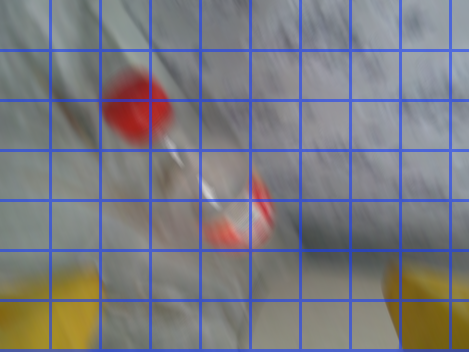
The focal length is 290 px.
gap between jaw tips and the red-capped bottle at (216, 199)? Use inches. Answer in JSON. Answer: {"value_in": 3.4}
